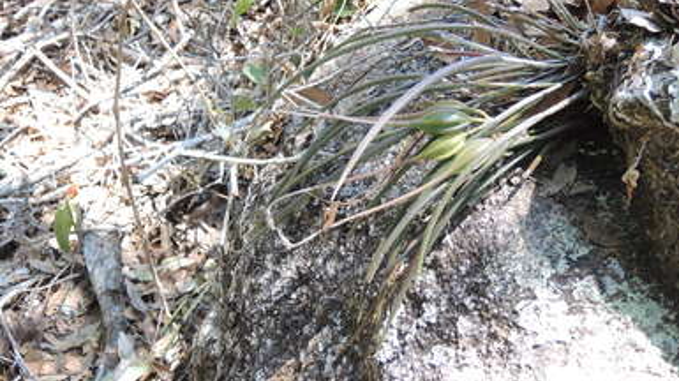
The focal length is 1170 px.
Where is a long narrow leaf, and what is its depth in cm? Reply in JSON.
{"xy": [402, 104], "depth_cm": 92.2}
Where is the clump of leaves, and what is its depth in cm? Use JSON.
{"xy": [432, 122], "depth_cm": 95.0}
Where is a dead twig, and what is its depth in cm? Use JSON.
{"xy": [111, 323], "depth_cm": 130.7}
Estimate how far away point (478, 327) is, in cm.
95.2
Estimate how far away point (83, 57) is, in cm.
156.1
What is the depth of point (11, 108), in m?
1.502
